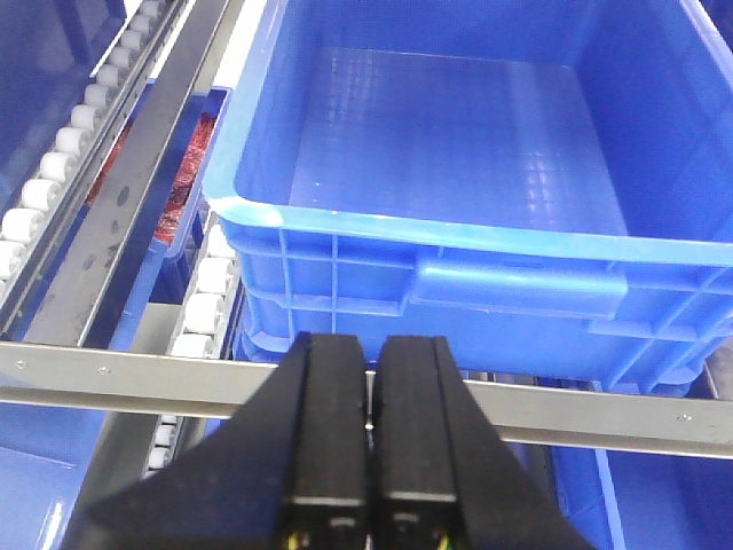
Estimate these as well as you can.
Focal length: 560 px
Input: Could you estimate how far the surface at x=567, y=486 is from the camera? Reply in plain English.
Output: Seen from the camera, the surface at x=567, y=486 lies at a depth of 84.3 cm.
Input: Give the 3D distance separating the surface at x=397, y=31 and the empty blue bin at pixel x=458, y=149. Reply in plain English.
Output: A straight line from the surface at x=397, y=31 to the empty blue bin at pixel x=458, y=149 would be 15.9 cm long.
Input: How far off is the steel shelf rail at pixel x=116, y=372 from whoever took this picture? Reply in plain English.
Output: The camera sees the steel shelf rail at pixel x=116, y=372 at a depth of 39.0 cm.
